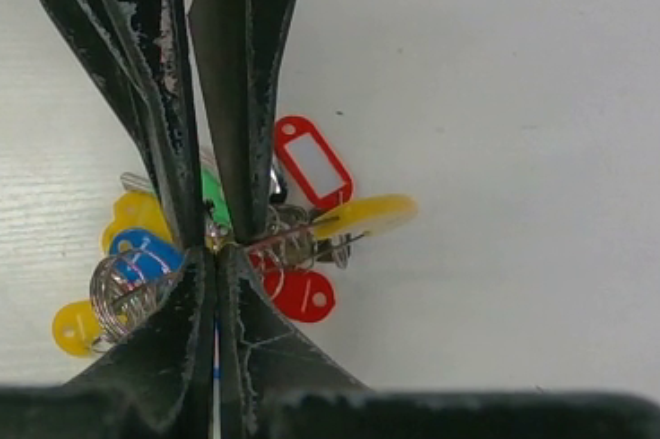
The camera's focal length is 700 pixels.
<question>Within the camera frame, is the red tag @ column 305, row 153 situated up or down from the yellow tag @ column 74, row 323?</question>
<answer>up</answer>
<question>Keeping the camera still, which direction would the yellow tag @ column 74, row 323 have to move to be centred left-to-right in the image? Answer left or right.</question>
<answer>right</answer>
<question>Is the gripper to the right or left of the red tag @ column 305, row 153 in the image?</question>
<answer>left</answer>
